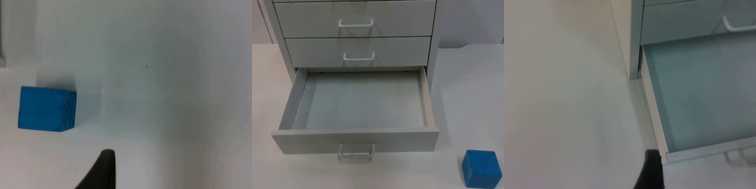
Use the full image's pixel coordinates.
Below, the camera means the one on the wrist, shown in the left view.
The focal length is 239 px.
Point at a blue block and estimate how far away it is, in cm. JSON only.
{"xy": [46, 109], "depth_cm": 26.6}
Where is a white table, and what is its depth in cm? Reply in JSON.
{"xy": [165, 79], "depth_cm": 30.3}
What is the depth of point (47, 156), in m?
0.313
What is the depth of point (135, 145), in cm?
30.3
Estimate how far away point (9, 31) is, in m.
0.327
